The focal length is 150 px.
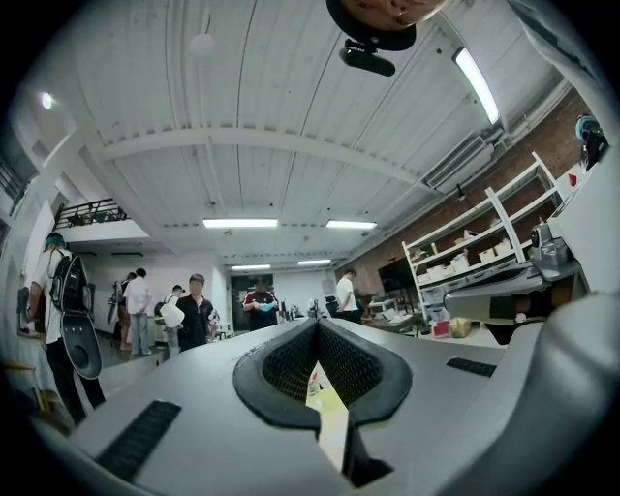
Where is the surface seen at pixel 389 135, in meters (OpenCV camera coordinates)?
(1.016, -1.503, 1.548)

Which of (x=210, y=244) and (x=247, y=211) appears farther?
(x=210, y=244)

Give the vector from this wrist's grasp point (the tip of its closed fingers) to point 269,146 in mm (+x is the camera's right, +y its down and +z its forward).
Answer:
(-484, -1134, 1250)

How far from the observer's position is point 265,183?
82.08 inches

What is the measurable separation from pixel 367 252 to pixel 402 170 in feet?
10.74

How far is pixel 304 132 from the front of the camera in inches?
57.13

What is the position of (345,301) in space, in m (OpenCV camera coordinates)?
(0.579, 1.017, 2.582)

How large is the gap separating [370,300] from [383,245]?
1.96m

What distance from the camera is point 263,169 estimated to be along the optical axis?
1827 millimetres

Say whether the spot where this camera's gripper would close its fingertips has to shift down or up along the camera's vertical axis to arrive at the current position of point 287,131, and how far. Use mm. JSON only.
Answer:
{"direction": "up", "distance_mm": 1384}

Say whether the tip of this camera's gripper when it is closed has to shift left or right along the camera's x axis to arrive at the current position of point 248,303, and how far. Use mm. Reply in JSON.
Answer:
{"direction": "left", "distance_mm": 1065}

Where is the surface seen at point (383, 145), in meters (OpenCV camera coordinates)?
(0.974, -1.431, 1.711)

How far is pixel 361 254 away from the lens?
203.01 inches

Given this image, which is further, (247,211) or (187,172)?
(247,211)

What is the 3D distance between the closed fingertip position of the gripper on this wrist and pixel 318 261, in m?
5.05

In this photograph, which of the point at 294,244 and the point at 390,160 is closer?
the point at 390,160

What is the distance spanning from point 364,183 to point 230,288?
5.35 m

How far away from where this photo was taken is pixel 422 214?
3.10m

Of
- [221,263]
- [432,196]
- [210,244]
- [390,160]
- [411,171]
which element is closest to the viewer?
[390,160]

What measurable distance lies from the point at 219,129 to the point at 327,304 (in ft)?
12.86

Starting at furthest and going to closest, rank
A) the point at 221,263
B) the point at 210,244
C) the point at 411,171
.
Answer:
the point at 221,263 > the point at 210,244 > the point at 411,171

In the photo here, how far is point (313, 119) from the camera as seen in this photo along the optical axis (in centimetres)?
132.1

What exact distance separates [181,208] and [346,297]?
3.44 metres

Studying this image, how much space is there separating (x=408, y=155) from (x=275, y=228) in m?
2.97

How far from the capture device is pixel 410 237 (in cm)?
349.4

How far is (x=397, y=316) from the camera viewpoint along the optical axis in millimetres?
1805

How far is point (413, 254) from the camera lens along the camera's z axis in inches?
116.07
